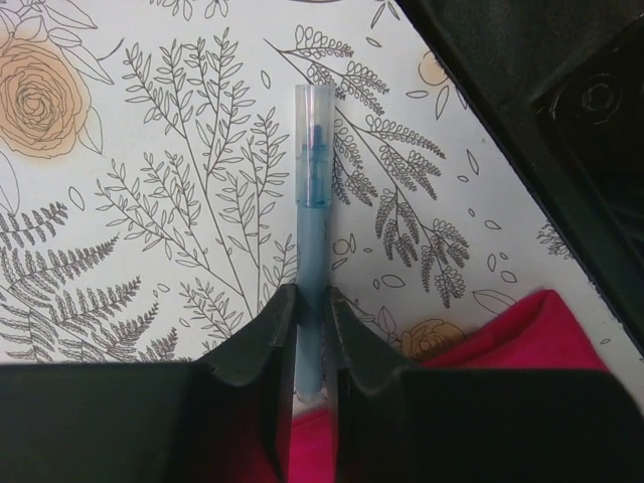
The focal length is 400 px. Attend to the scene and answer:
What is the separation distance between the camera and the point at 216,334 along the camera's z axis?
0.529 ft

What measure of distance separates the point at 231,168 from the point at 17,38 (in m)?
0.083

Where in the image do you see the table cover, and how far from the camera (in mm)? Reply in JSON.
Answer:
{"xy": [142, 201], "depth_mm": 146}

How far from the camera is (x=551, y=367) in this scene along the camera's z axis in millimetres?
131

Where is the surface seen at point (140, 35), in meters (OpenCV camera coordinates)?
(-0.057, -0.069, 0.128)

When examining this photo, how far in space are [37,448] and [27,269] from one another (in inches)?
6.33

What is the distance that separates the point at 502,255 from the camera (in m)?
0.144

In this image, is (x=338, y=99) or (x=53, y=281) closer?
(x=338, y=99)

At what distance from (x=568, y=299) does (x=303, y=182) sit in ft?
0.356

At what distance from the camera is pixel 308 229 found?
0.454ft

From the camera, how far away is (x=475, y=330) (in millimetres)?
153

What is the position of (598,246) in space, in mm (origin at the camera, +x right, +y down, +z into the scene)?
(104, 0, 142)

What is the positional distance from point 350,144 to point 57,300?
0.135 meters

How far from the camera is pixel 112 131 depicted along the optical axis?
0.138m

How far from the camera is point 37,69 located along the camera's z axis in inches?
5.26

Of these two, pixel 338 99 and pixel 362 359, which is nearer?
pixel 362 359

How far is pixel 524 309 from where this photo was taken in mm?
143

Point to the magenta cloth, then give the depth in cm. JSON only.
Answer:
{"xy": [503, 333], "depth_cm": 14.0}

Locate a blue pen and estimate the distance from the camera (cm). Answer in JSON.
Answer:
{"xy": [310, 192], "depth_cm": 13.4}

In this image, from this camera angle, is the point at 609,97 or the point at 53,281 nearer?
the point at 609,97
